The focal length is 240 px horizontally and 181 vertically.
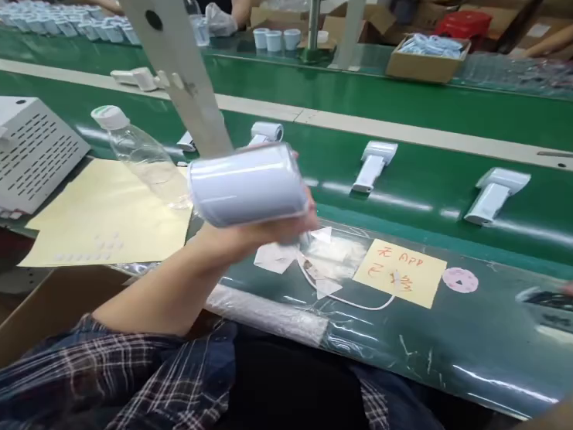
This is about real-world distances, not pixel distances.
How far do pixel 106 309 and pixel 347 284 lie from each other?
1.008ft

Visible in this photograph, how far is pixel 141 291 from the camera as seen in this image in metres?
0.22

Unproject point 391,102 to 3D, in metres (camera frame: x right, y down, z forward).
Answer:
(0.433, -0.607, 1.065)

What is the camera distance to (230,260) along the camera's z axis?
18.7 centimetres

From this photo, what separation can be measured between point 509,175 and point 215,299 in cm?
59.3

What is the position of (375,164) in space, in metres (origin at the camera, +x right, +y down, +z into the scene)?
(0.179, -0.132, 0.502)

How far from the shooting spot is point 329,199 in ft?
1.58

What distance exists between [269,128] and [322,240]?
0.36m

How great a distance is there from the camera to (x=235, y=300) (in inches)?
13.75

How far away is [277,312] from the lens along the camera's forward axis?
334 mm

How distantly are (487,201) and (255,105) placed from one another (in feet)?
1.94

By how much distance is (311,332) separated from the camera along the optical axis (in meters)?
0.32

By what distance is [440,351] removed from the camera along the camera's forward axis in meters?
0.30

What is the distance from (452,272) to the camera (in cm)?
37.4

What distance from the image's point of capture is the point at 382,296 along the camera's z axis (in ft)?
1.15

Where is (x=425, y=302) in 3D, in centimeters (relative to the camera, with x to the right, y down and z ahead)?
(20.7, 17.0, 34.3)

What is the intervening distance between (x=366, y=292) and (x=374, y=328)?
0.07m
